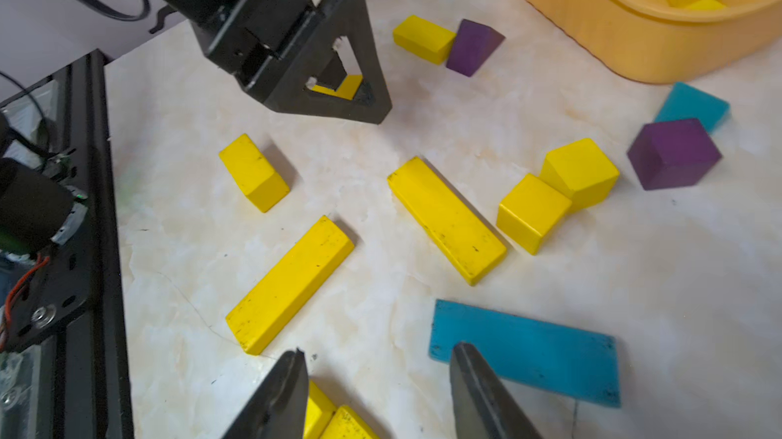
### How far does the yellow cube near x=534, y=208 sit to either side of the jaws?
1) 9.0 cm right
2) 9.0 cm left
1

### How far does the small block near x=279, y=294 sit to either side of the jaws?
1) 6.6 cm right
2) 6.6 cm left
2

